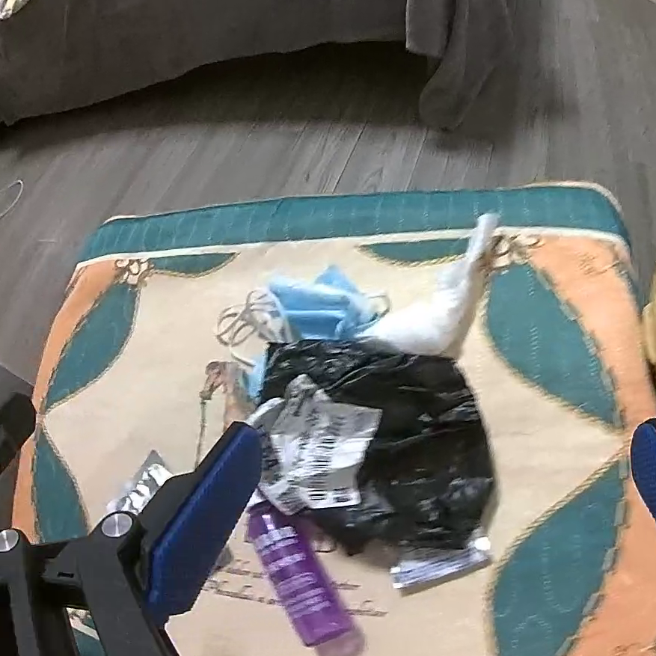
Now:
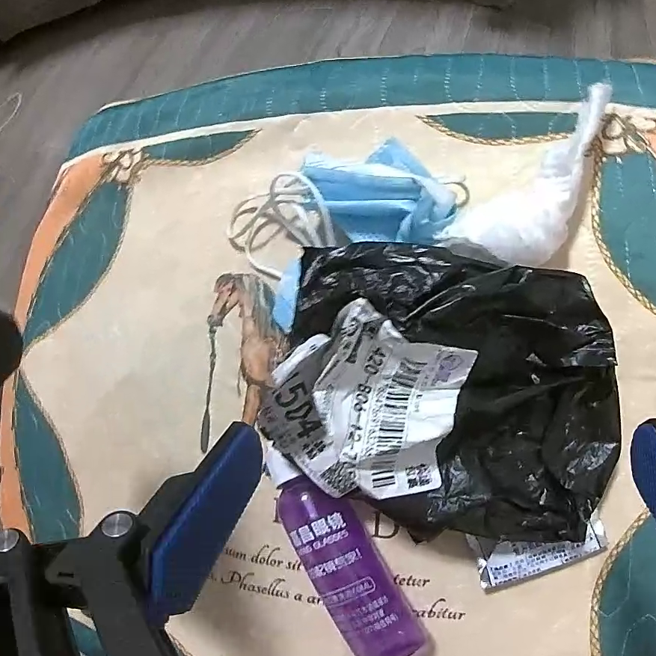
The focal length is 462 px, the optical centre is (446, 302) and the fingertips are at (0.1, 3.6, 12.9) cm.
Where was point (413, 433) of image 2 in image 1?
[336, 463]
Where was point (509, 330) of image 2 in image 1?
[404, 397]
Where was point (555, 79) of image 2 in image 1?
[457, 211]
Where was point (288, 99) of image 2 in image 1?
[260, 229]
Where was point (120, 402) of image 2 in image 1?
[126, 455]
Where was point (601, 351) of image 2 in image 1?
[468, 410]
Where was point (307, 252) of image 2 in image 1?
[271, 345]
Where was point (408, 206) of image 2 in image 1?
[341, 315]
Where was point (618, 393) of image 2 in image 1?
[488, 443]
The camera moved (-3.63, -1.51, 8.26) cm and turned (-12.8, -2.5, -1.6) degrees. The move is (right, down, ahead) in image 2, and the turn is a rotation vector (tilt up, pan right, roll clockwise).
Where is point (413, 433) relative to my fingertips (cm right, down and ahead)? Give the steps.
In image 1: (336, 463)
Lens distortion: too large to triangulate
Estimated depth: about 15.4 cm
Right of the camera = (x - centre x) * depth / focal length = (413 - 446) * 15.4 / 462 = -1.1 cm
Down from the camera = (y - centre y) * depth / focal length = (433 - 302) * 15.4 / 462 = 4.4 cm
From the fingertips = (right, down, depth) - fingertips = (-1.1, 4.4, 15.4) - (0.1, 3.6, 12.9) = (-1.2, 0.8, 2.5) cm
Would closing now pinch that exact spot? no
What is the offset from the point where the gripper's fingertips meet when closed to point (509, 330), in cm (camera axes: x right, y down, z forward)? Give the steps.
In image 1: (404, 397)
Lens distortion: small
Without the rotation = (404, 397) rotated by (12.8, 2.5, 1.6) degrees = (424, 291)
Disparity in x = 424 - 509 = -85 px
Pixels from centre = 424 - 446 = -22 px
Depth = (focal length * move right - pixels from centre * move ahead) / disparity = (462 * (-3.63) - (-22) * 8.26) / (-85) = (-1677.06 - (-181.72)) / (-85) = -1495.34 / (-85) = 17.6 cm
Right of the camera = (x - centre x) * depth / focal length = (509 - 446) * 17.6 / 462 = 2.4 cm
Down from the camera = (y - centre y) * depth / focal length = (330 - 302) * 17.6 / 462 = 1.1 cm
From the fingertips = (right, down, depth) - fingertips = (2.4, 1.1, 17.6) - (0.1, 3.6, 12.9) = (2.3, -2.5, 4.7) cm
Would closing now pinch that exact spot? no
